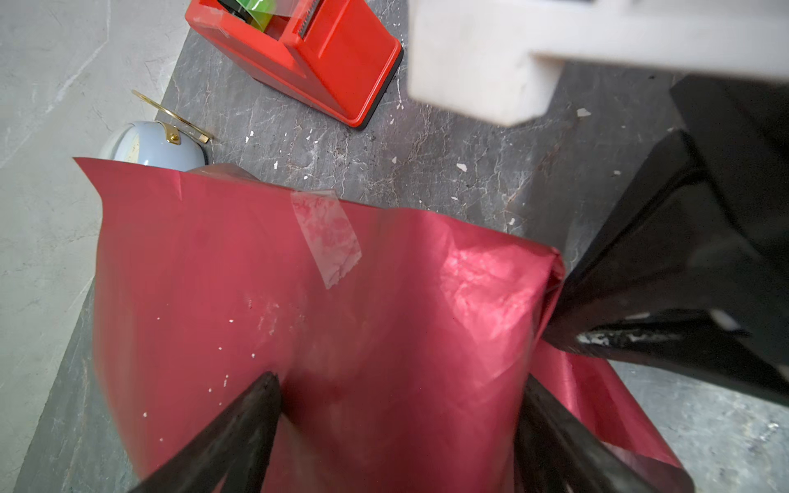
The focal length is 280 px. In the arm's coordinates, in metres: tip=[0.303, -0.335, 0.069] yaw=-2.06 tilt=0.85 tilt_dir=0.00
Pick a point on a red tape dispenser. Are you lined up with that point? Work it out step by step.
Red tape dispenser: at (327, 55)
Going straight down, the gripper lands at: (444, 366)
Gap right in the picture: about -0.042 m
Gap up in the picture: about 0.155 m
Picture right, in the arm's axes = (cos(yaw), sin(yaw)) = (cos(-2.06), sin(-2.06)) = (-0.470, -0.883)
Picture up, in the arm's axes = (-sin(yaw), cos(yaw)) = (0.883, -0.470)
Move = gap right * picture right + gap up * picture up = -0.042 * (-0.470, -0.883) + 0.155 * (0.883, -0.470) = (0.157, -0.036) m
New position = tip + move = (0.303, -0.335) + (0.157, -0.036) = (0.460, -0.371) m
Distance to move = sqrt(0.157^2 + (-0.036)^2) = 0.161 m
Lined up (within 0.02 m)? 0.161 >= 0.02, so no
